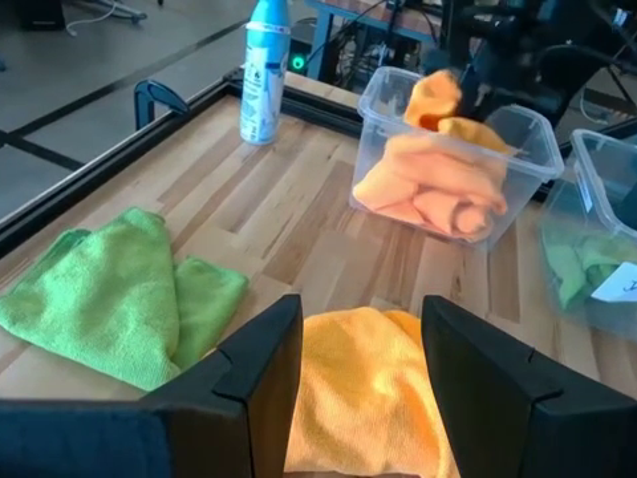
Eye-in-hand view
The range from the camera to pixel [392, 69] is 24.6 inches.
The difference in camera distance, pixel [122, 48] minus pixel [605, 209], is 99.3 inches.
Judging by eye, pixel [512, 450] is 2.5 inches from the camera.
Pixel [556, 255] appears at a camera distance of 22.5 inches.
